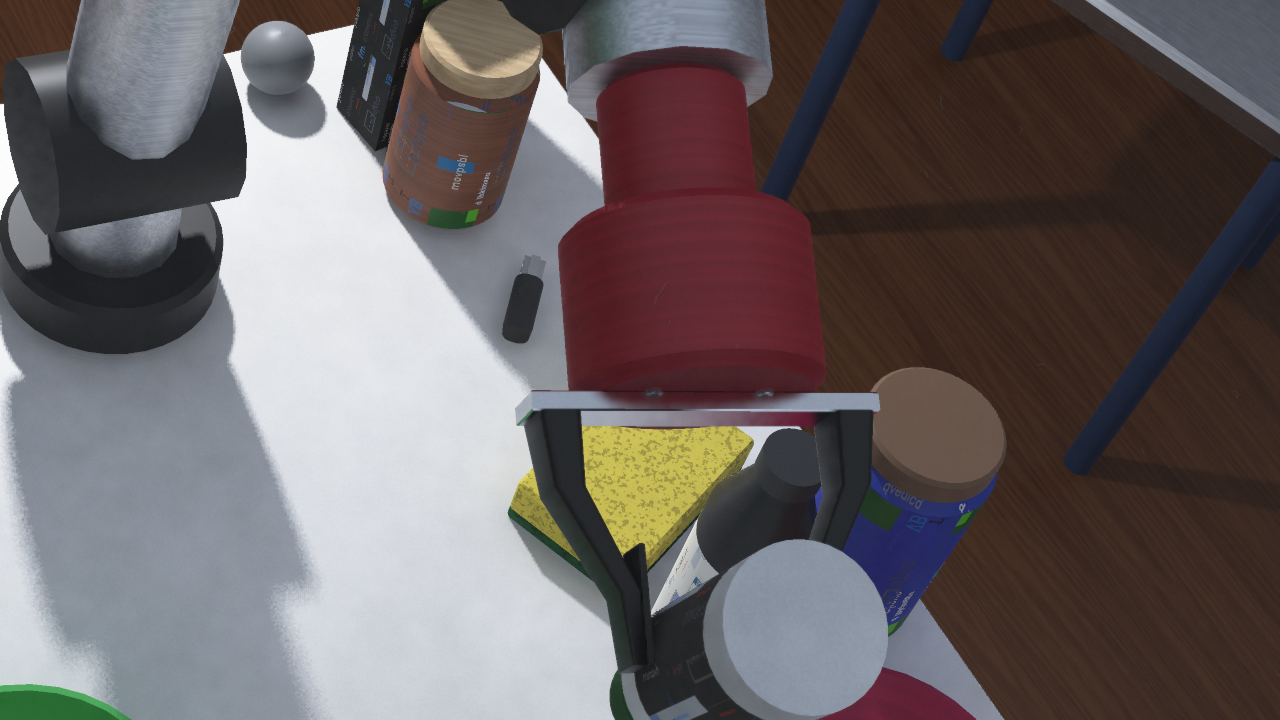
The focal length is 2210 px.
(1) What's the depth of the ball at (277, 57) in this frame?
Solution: Around 1181mm
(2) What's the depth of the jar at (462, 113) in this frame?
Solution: Around 1108mm
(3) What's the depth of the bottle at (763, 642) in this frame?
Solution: Around 564mm
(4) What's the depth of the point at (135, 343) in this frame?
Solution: Around 1072mm
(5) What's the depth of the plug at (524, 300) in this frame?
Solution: Around 1149mm
